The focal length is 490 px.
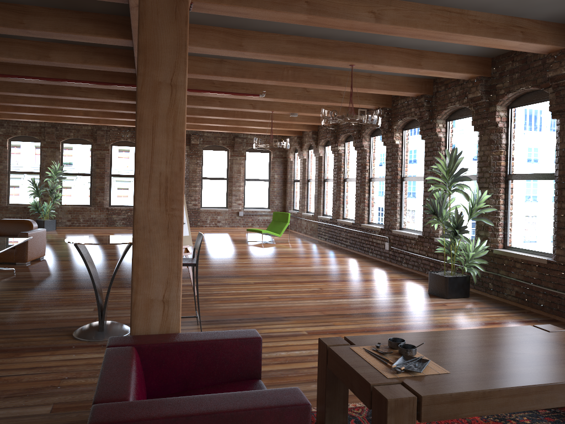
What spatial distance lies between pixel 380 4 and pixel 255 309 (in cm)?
367

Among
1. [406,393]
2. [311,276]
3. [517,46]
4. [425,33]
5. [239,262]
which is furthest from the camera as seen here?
[239,262]

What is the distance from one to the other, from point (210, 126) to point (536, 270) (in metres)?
10.5

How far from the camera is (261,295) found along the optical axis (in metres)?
6.61

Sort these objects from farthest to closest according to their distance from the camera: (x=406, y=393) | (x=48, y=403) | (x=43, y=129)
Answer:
(x=43, y=129) → (x=48, y=403) → (x=406, y=393)

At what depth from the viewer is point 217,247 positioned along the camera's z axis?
457 inches

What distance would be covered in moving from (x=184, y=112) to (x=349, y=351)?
1.69 metres

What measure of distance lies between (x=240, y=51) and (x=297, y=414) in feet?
15.8

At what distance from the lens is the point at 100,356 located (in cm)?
414

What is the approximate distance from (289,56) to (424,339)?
13.6ft

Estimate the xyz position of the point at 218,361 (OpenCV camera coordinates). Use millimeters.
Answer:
(-365, 979, 2775)

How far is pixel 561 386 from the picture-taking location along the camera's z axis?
2402mm

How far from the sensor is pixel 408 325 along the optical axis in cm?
535

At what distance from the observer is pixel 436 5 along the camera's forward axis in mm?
5036

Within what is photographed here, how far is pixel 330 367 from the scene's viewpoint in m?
2.81

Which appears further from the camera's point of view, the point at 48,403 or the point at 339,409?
the point at 48,403

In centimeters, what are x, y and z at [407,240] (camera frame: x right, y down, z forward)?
(234, 96, 913)

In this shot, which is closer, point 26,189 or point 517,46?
point 517,46

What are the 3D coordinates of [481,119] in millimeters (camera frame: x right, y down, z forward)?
(2903, -1016, 7114)

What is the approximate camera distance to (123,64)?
702cm

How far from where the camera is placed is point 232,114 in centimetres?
1188

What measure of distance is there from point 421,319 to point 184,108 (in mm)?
3983

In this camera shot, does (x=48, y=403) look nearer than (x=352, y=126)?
Yes
